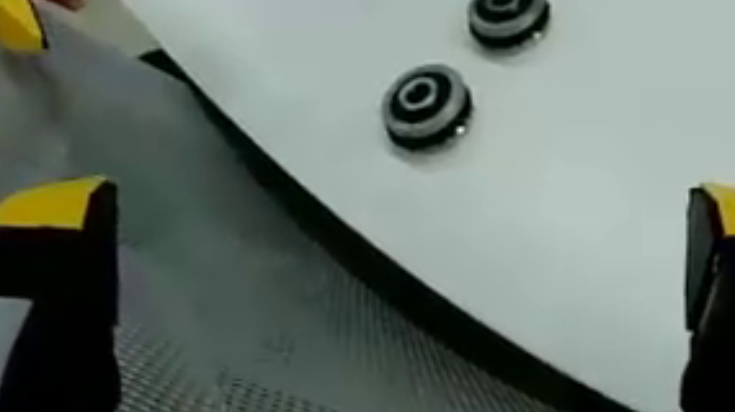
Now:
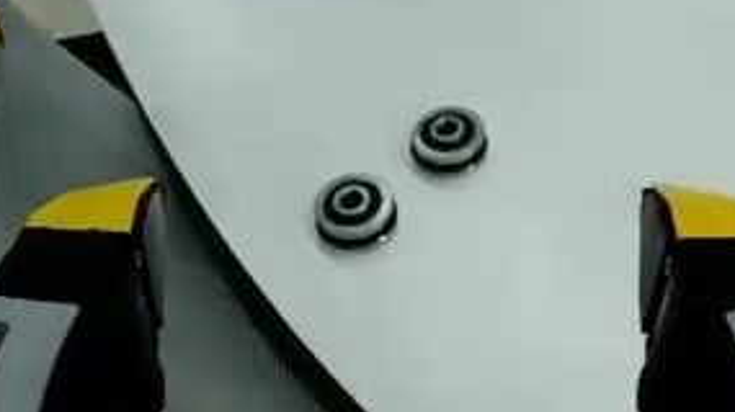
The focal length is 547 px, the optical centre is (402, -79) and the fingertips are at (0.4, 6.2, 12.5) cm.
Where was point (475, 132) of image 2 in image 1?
out of view
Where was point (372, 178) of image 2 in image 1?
[436, 67]
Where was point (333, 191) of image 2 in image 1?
[398, 89]
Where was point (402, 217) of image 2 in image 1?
[475, 101]
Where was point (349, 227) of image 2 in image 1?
[421, 124]
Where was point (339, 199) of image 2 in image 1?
[405, 96]
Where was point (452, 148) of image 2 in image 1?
[512, 17]
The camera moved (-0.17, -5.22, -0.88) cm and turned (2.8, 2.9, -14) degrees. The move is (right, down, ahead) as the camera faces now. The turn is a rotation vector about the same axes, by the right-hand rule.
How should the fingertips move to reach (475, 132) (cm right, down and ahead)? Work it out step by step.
In image 1: out of view, so can't triangulate
Depth by eye ≈ 28.8 cm
Right of the camera ≈ 4.1 cm
Down from the camera ≈ 11.8 cm
From the fingertips = (right, down, depth) - fingertips = (4.1, 11.8, 28.8) - (0.4, 6.2, 12.5) = (3.7, 5.6, 16.3) cm
Between the fingers? no
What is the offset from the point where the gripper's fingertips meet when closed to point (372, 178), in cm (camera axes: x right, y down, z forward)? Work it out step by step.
In image 1: (436, 67)
Lens distortion: too large to triangulate
Depth by eye ≈ 27.0 cm
Right of the camera ≈ -1.6 cm
Down from the camera ≈ 13.8 cm
From the fingertips = (right, down, depth) - fingertips = (-1.6, 13.8, 27.0) - (0.4, 6.2, 12.5) = (-2.0, 7.6, 14.5) cm
Between the fingers? no
